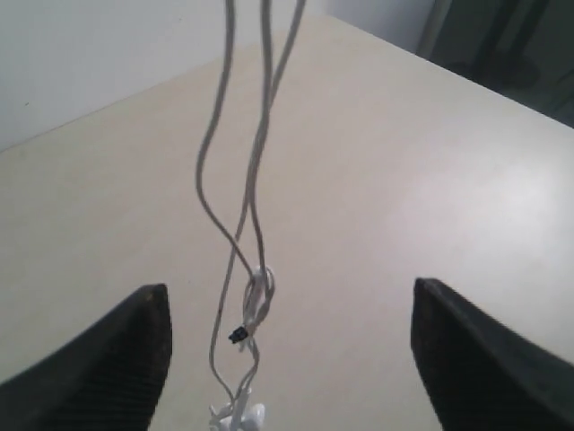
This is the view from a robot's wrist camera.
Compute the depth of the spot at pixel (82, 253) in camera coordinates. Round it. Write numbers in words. Forty centimetres
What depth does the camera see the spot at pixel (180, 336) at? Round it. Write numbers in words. Thirty-six centimetres
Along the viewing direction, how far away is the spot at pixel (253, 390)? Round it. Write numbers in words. Thirty-four centimetres
